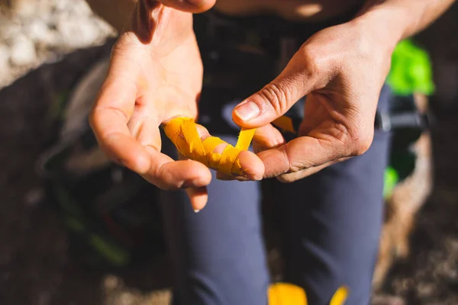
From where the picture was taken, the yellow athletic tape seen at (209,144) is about 14.9 in away.
